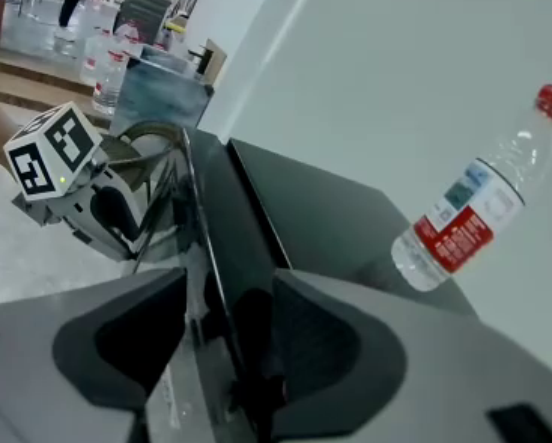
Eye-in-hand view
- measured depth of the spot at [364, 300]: 0.086 m
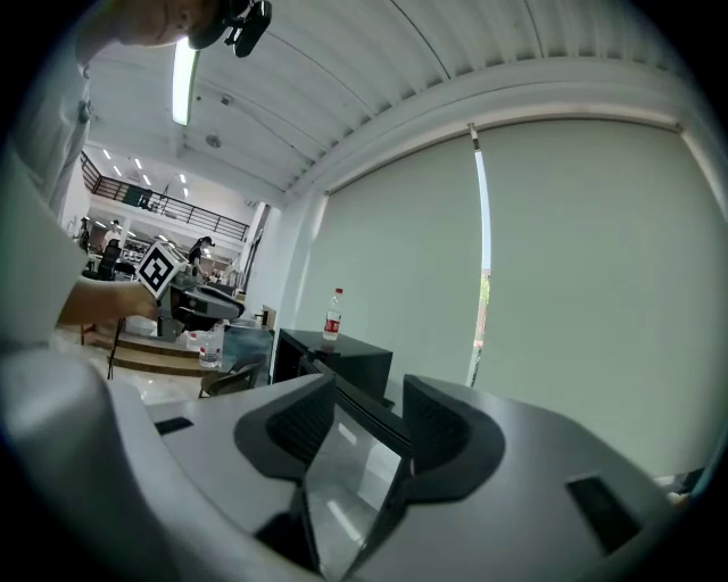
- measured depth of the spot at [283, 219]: 2.468 m
